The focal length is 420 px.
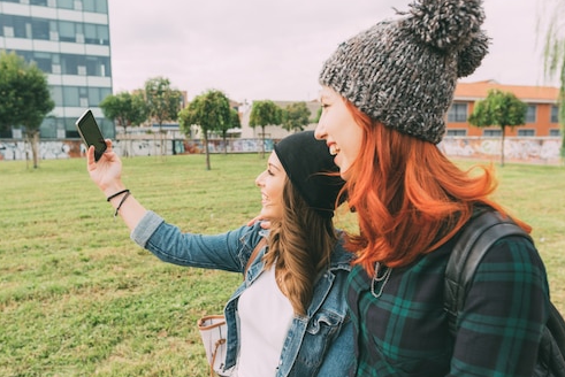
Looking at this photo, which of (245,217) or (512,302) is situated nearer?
(512,302)

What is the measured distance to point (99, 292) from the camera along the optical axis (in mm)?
4404

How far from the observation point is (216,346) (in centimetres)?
165

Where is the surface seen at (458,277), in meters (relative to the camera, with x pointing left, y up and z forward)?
(-0.34, -0.17, 0.84)

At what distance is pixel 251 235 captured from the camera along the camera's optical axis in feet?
5.49

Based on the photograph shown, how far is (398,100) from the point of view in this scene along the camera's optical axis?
98 centimetres

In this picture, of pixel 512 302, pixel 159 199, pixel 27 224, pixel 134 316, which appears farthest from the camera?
pixel 159 199

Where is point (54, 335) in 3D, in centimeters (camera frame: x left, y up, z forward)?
(191, -123, 344)

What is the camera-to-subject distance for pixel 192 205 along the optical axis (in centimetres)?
970

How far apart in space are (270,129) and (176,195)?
49649mm

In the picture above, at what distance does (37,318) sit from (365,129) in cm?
388

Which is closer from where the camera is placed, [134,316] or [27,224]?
[134,316]

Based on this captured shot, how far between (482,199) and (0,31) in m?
43.9

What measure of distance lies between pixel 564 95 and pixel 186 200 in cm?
1539

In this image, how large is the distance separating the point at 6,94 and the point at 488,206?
2572 cm

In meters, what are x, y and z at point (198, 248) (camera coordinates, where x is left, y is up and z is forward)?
(0.34, -0.24, 1.69)

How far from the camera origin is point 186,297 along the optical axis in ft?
14.2

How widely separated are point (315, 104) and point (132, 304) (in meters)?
61.7

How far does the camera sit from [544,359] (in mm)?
906

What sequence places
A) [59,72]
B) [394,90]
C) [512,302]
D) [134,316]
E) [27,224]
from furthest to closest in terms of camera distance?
[59,72]
[27,224]
[134,316]
[394,90]
[512,302]

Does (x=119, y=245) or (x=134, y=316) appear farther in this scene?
(x=119, y=245)

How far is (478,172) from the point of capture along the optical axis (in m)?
1.04

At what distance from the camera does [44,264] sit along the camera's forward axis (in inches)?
207
